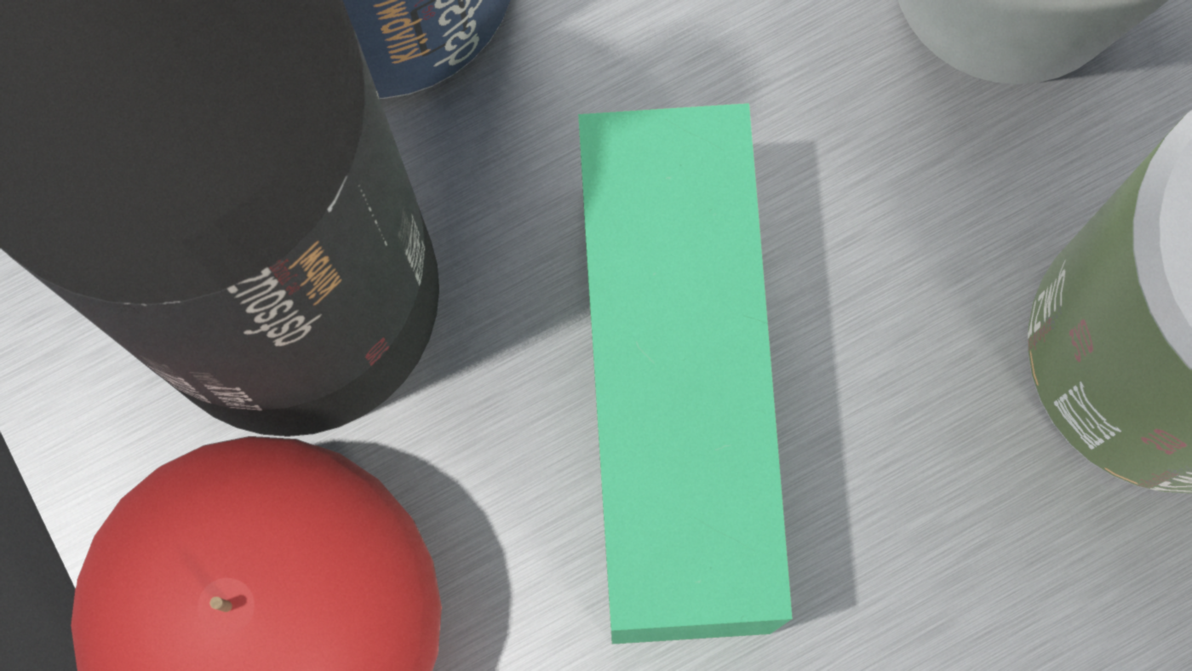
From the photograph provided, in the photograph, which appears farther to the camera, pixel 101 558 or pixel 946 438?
pixel 946 438

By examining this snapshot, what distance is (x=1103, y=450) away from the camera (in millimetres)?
462

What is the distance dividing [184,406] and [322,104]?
0.641ft

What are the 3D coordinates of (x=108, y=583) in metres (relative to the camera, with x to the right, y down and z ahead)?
(-0.104, 0.053, 0.411)

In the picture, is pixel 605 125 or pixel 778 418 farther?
pixel 778 418

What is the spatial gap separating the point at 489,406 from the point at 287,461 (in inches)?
3.03

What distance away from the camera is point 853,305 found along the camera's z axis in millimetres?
492

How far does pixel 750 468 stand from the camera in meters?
0.422

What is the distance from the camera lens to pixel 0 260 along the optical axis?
0.496 m

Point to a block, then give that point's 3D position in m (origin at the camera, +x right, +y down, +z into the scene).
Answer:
[683,375], at (0.019, 0.009, 0.427)

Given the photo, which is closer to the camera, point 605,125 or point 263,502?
point 263,502

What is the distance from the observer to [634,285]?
43.1 cm

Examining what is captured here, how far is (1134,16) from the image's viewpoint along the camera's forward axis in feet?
1.449

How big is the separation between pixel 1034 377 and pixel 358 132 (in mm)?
210

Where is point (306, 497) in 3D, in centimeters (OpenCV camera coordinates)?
(-6.3, 3.5, 41.5)

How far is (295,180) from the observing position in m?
0.318

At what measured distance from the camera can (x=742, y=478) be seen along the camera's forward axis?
1.385 feet

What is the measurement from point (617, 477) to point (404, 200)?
0.250 ft
